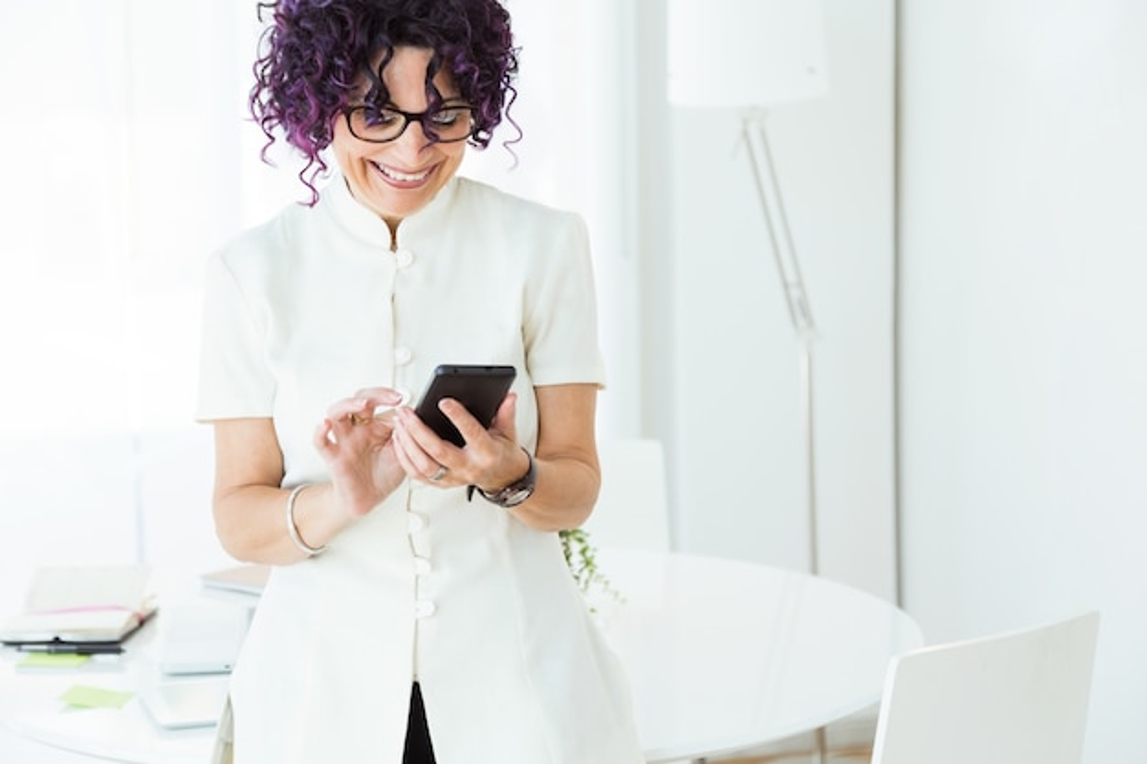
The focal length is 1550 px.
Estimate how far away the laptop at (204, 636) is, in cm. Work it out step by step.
Opposite edges: (157, 627), (248, 626)
Actual span across the view ≈ 12.6 cm
Span in pixels = √((248 − 157)² + (627 − 626)²) = 91 px
Distance = focal length × actual span / span in pixels = 1550 × 12.6 / 91 = 214.6 cm
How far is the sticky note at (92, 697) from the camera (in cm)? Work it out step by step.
Opposite edges: (61, 696), (131, 696)
Actual span across the view ≈ 9.2 cm
Span in pixels = 131 − 61 = 70 px
Distance = focal length × actual span / span in pixels = 1550 × 9.2 / 70 = 203.7 cm
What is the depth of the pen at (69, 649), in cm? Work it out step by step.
Opposite edges: (15, 649), (124, 649)
Actual span across the view ≈ 16.1 cm
Span in pixels = 124 − 15 = 109 px
Distance = focal length × actual span / span in pixels = 1550 × 16.1 / 109 = 228.9 cm
